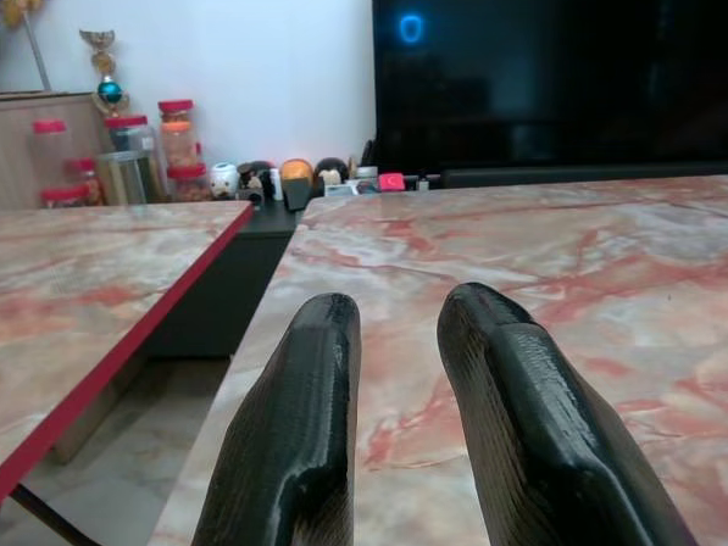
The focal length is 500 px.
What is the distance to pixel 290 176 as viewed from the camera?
143.7 cm

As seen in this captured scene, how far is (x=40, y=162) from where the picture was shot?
48.34 inches

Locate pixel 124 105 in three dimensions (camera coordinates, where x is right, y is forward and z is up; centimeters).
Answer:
(-72.3, 148.0, 50.7)

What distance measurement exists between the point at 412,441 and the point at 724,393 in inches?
7.27

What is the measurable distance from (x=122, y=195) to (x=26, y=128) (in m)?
0.260

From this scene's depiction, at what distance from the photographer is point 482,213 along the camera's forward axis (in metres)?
0.668

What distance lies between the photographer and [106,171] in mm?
1228

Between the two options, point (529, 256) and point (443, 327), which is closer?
point (443, 327)

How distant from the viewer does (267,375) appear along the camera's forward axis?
0.072 meters

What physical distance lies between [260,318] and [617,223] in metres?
0.431

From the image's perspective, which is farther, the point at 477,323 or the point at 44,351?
the point at 44,351

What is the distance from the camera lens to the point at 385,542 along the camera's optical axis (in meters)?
0.207

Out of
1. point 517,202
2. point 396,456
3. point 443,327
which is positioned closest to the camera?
point 443,327

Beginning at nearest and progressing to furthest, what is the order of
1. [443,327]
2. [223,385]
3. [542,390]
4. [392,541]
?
[542,390], [443,327], [392,541], [223,385]

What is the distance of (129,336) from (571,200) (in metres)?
0.603

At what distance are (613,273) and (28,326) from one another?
52.1 cm

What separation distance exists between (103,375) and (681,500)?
36.9 centimetres

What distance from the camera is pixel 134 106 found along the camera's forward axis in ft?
4.857

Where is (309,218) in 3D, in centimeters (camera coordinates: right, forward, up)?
(-7.9, 70.2, 7.7)

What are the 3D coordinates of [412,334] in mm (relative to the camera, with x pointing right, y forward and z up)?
(36, 370, -46)

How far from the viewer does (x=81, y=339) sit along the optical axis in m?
0.397

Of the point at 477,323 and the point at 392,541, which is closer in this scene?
the point at 477,323

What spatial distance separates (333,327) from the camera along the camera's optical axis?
0.082 metres
